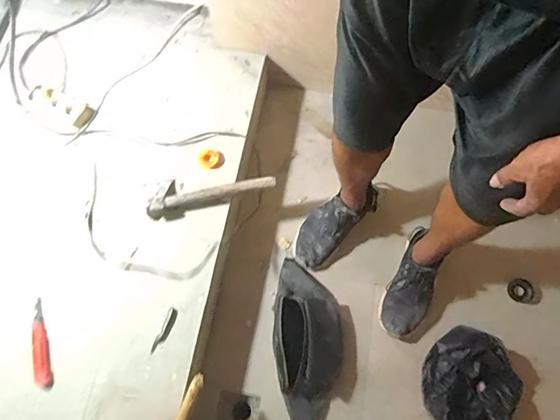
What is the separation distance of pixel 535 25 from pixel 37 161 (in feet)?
3.581

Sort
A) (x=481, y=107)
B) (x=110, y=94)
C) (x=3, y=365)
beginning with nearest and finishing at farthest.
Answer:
1. (x=481, y=107)
2. (x=3, y=365)
3. (x=110, y=94)

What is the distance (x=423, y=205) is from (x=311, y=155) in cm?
34.2

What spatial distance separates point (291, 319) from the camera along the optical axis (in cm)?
100.9

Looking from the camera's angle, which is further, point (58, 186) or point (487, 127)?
point (58, 186)

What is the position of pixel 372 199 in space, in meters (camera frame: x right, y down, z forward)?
(0.242, -0.026, 1.115)

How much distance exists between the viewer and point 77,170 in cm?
108.0

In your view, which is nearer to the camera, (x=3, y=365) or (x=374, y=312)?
(x=3, y=365)

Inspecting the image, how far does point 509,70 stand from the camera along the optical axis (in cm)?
52.6

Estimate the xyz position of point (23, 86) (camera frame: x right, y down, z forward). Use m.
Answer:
(-0.678, -0.327, 1.126)

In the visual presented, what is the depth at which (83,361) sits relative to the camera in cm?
92.3

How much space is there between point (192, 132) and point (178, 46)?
27.7cm

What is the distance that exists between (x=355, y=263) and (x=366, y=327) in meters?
0.165

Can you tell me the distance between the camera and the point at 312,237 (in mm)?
1111

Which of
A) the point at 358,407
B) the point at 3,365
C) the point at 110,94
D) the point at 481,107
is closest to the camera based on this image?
the point at 481,107

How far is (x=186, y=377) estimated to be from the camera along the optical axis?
0.912 metres

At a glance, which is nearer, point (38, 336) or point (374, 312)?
point (38, 336)

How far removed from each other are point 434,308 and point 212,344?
0.568 meters

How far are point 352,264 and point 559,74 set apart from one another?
0.724 meters

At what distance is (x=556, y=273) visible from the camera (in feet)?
3.894

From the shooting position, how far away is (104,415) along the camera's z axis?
873 millimetres

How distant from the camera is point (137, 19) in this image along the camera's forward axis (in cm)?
127.1

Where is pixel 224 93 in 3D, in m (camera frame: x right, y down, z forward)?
(-0.153, -0.320, 1.174)
